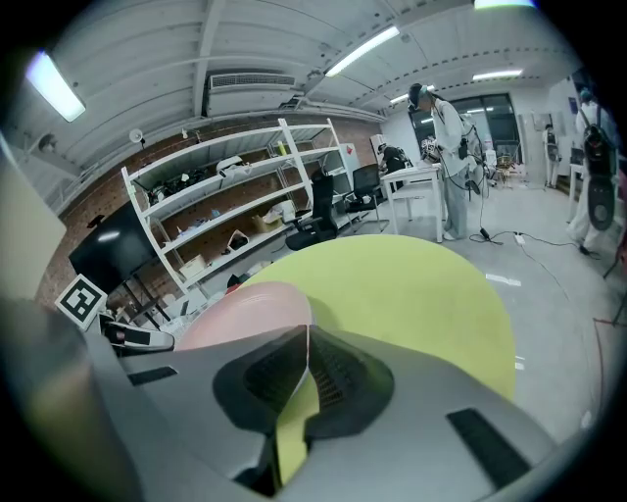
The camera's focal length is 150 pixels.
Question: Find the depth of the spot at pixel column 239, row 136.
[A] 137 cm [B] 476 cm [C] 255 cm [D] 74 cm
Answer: A

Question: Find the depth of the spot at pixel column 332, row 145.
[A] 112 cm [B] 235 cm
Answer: B

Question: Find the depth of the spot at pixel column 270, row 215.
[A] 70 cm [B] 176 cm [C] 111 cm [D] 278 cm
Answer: B

